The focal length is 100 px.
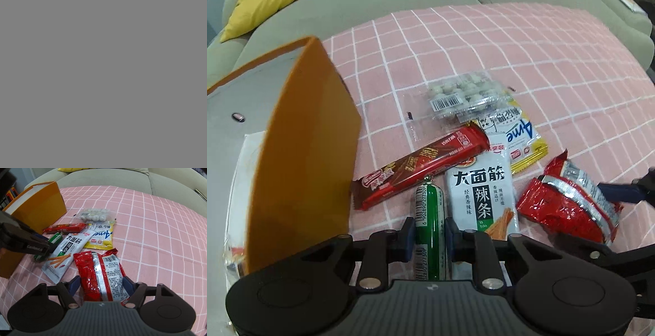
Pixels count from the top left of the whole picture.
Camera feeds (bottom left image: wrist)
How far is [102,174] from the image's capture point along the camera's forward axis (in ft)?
1.455

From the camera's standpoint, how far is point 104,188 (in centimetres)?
34.5

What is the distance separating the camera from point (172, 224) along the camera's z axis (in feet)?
0.728

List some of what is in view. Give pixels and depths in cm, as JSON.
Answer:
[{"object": "grey-green sofa", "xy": [103, 177], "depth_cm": 42.1}, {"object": "red foil snack bag", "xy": [102, 274], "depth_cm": 13.1}]

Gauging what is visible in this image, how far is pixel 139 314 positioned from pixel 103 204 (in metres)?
0.298

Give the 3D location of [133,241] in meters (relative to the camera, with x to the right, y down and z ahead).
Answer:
(0.068, -0.030, 0.202)

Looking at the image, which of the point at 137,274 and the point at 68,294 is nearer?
the point at 68,294

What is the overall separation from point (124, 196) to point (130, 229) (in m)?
0.169

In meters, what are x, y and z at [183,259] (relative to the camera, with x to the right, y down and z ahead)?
(0.190, 0.010, 0.170)

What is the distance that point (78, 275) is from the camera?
12.7 cm

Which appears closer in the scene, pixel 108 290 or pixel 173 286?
pixel 108 290

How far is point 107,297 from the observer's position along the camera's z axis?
11.7cm

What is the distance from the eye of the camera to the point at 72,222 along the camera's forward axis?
0.802 feet

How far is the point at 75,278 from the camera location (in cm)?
11.6

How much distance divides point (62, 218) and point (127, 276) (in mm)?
242

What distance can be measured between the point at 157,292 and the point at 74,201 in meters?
0.351

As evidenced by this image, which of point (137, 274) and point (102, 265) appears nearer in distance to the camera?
point (102, 265)

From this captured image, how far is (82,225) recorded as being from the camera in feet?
0.669
